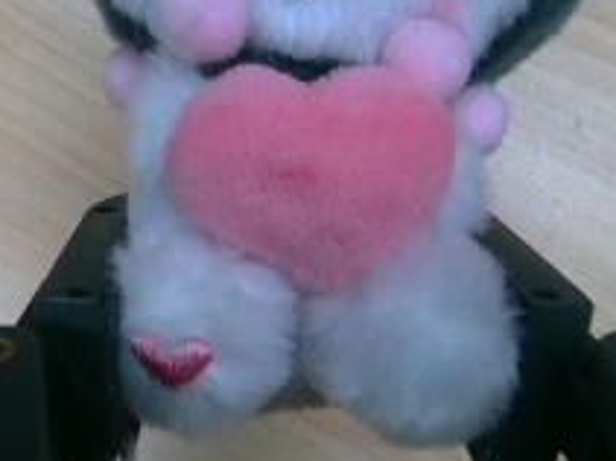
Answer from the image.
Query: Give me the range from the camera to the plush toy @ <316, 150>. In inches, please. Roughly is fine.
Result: Approximately 2 inches.
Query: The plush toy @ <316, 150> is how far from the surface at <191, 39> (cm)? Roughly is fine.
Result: Approximately 2 centimetres.
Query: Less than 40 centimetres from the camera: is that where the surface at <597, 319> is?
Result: Yes.
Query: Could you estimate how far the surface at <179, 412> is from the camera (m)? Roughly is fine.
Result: Approximately 0.06 metres.
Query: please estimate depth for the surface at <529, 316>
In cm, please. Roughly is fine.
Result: Approximately 8 centimetres.
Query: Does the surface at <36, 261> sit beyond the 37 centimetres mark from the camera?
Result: No.
